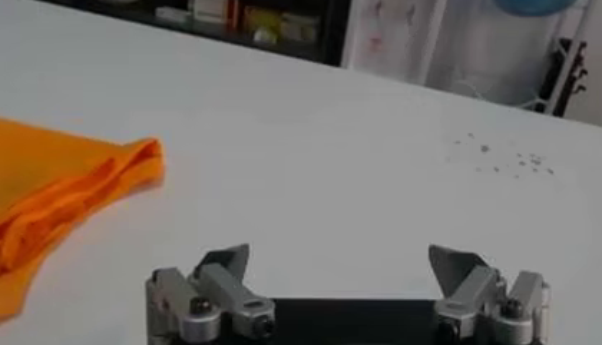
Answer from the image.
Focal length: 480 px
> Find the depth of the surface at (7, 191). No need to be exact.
33 centimetres
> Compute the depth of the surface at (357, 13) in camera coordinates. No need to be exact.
150 centimetres
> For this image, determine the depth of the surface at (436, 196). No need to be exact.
42 centimetres
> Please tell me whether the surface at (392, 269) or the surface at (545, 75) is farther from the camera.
the surface at (545, 75)
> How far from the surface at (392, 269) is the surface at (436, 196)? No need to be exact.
11 centimetres
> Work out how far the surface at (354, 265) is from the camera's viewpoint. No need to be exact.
34 centimetres
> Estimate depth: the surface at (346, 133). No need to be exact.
50 centimetres
